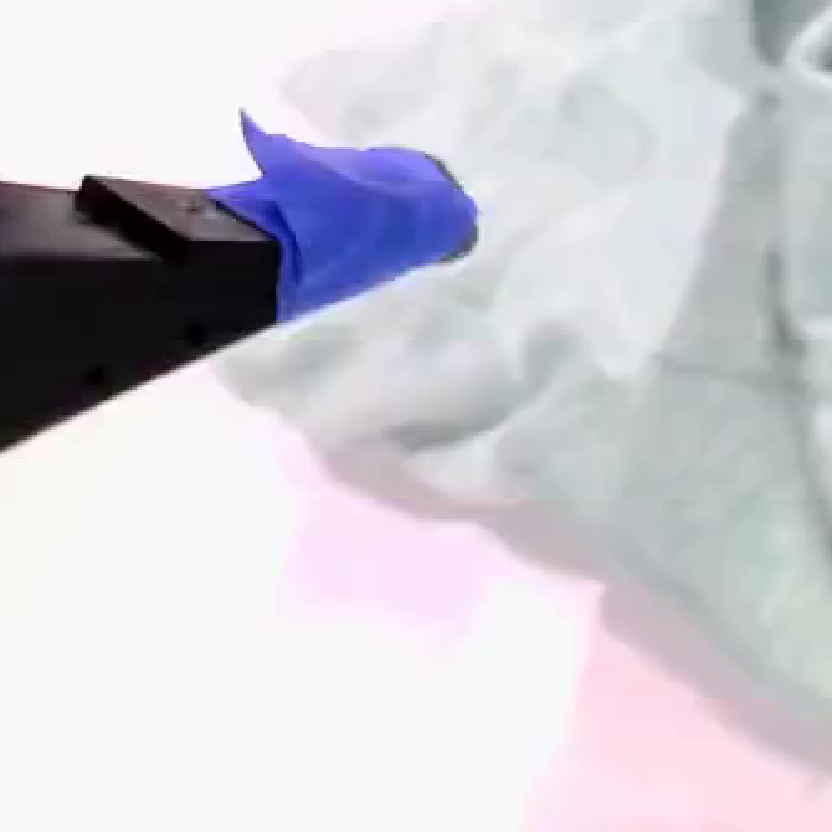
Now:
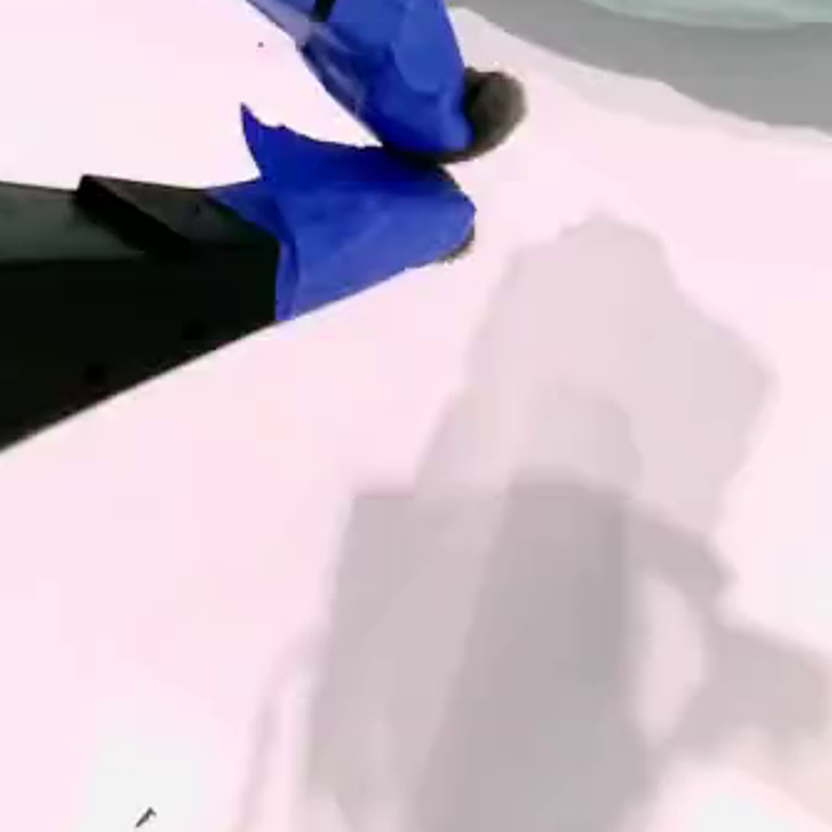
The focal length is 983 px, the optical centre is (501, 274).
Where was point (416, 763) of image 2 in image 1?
out of view
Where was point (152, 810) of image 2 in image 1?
out of view
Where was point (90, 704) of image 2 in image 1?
out of view
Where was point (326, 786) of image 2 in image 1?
out of view
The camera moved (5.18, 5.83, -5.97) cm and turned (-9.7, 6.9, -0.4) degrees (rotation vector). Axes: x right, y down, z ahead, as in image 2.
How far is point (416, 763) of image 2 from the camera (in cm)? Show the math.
In image 1: out of view, so can't triangulate
Depth ≈ 14.2 cm
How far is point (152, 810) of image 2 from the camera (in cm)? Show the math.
In image 1: out of view, so can't triangulate
Depth ≈ 16.4 cm
